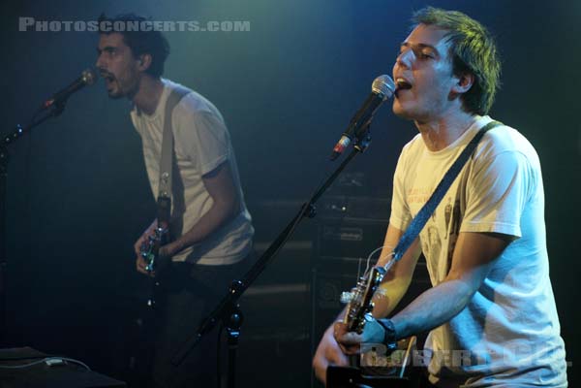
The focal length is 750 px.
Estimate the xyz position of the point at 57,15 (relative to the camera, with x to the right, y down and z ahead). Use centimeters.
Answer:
(-155, -119, 502)

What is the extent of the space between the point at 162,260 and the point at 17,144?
1.23 metres

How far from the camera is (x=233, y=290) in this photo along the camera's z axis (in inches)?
113

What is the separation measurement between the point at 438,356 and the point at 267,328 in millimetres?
2634

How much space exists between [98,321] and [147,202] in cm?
86

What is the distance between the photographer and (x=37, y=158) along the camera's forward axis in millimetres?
4973

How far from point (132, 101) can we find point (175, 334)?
60.4 inches

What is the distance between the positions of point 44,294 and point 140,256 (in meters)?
0.71

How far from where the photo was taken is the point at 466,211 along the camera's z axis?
2.29 meters

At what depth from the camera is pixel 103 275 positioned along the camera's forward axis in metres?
4.98

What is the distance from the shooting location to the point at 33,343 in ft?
16.1

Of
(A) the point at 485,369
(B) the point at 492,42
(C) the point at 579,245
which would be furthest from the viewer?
(C) the point at 579,245

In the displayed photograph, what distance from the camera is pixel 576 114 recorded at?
4672 millimetres

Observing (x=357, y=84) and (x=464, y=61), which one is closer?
(x=464, y=61)

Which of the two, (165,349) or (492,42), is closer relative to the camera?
(492,42)

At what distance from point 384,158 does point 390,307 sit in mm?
2519

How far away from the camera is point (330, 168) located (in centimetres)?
517

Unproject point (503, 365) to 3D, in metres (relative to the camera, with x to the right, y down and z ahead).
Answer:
(0.64, 0.51, 2.25)

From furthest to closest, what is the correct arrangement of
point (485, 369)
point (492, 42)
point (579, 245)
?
point (579, 245) > point (492, 42) > point (485, 369)

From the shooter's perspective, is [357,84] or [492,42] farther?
[357,84]

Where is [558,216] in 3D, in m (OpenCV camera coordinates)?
(1.60, 0.14, 4.50)

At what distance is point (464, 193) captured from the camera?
2.38 metres

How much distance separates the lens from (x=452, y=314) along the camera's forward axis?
2.17 m
